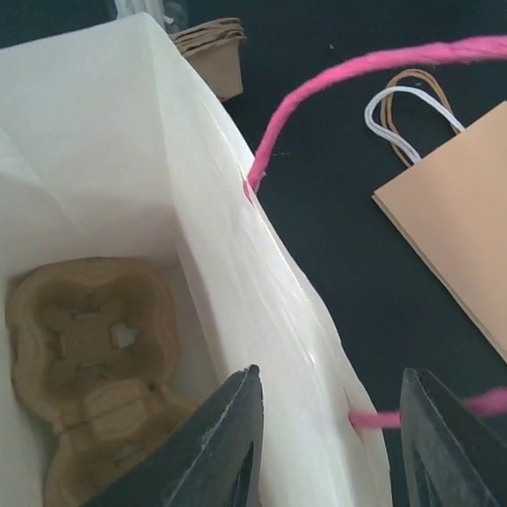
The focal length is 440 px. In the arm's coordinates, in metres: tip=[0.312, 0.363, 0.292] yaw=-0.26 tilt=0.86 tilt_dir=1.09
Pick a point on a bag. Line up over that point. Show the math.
Bag: pixel (105, 152)
Where the gripper would land: (246, 407)
Gap right in the image ≈ -0.081 m
Gap up in the image ≈ 0.102 m
Image right, in the arm's axes = (cos(yaw), sin(yaw)) = (cos(-0.26), sin(-0.26)) = (0.966, -0.257)
Image up, in the arm's axes = (-sin(yaw), cos(yaw)) = (0.257, 0.966)
Move = gap right * image right + gap up * image up = -0.081 * (0.966, -0.257) + 0.102 * (0.257, 0.966) = (-0.052, 0.119) m
Goal = tip + move = (0.312, 0.363) + (-0.052, 0.119) = (0.260, 0.482) m
Length of the move = sqrt((-0.052)^2 + 0.119^2) = 0.130 m
Lined up already (within 0.02 m)? 0.130 >= 0.02, so no
